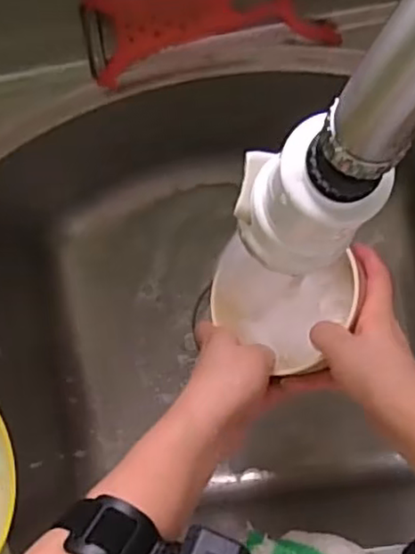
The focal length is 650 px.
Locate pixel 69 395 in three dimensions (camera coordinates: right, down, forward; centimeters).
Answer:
(-13.9, 12.0, 64.9)

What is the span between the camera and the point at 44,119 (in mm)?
523

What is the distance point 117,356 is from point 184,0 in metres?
0.34

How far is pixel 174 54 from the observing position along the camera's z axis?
1.573 ft

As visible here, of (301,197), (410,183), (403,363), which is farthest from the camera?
(410,183)

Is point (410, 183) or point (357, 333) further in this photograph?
point (410, 183)

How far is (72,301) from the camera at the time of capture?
652 mm

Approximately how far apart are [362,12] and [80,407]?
17.01 inches

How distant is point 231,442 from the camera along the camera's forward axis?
651mm

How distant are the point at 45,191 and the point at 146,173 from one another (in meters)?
0.10

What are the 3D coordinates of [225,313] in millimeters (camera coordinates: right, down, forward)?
(14, 28, 480)

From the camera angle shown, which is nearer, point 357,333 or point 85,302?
point 357,333

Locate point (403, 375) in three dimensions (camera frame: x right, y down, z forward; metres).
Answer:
(0.118, 0.059, 0.383)

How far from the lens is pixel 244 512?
61.8 cm

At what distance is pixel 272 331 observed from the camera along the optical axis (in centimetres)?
49.0

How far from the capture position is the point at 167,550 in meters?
0.33

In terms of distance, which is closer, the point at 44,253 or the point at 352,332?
the point at 352,332

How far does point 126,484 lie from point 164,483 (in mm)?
20

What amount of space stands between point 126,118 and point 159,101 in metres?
0.04

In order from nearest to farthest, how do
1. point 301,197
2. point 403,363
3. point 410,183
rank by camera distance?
point 301,197
point 403,363
point 410,183

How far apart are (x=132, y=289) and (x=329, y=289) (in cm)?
24.0

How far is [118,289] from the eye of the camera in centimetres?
65.8

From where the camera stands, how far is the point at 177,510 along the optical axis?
0.35m
